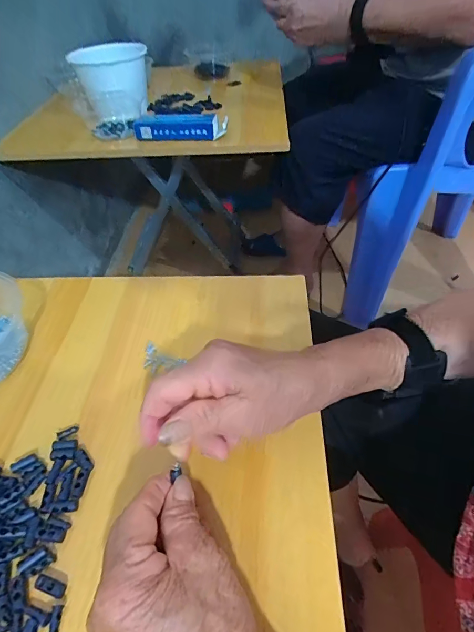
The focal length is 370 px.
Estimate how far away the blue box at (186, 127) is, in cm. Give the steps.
Edge pixels: (133, 127), (227, 127)
Physical span: about 17.3 cm
Span in the image = 227 - 133 = 94 px
Distance = focal length * physical span / span in the image = 370 * 17.3 / 94 = 68.1 cm
